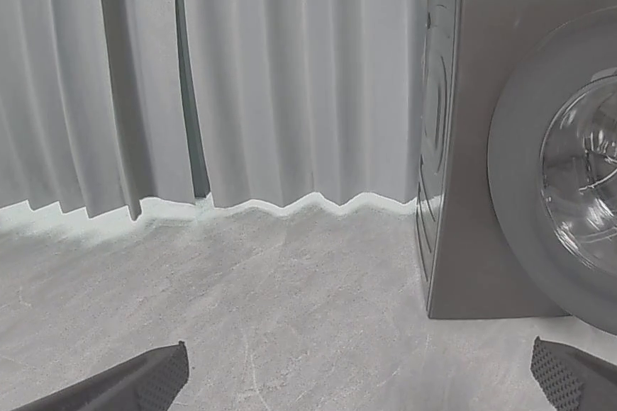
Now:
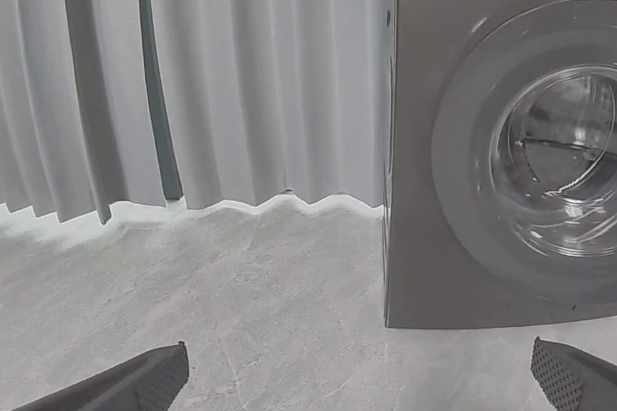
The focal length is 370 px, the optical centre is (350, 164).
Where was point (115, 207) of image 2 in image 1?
[145, 204]
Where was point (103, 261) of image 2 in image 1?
[133, 258]
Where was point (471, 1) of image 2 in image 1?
[528, 8]
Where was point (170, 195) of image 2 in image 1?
[198, 192]
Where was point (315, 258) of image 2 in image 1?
[350, 253]
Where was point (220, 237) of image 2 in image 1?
[252, 234]
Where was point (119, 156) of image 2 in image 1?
[150, 152]
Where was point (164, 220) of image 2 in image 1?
[193, 218]
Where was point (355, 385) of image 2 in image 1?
[404, 375]
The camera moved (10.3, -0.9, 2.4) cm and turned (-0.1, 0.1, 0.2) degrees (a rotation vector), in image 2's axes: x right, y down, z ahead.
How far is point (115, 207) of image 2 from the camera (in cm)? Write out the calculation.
Match in image 1: (145, 204)
Lens distortion: too large to triangulate
Depth by eye ≈ 129.1 cm
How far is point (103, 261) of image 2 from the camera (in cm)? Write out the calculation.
Match in image 1: (133, 258)
Lens distortion: too large to triangulate
Depth by eye ≈ 100.8 cm
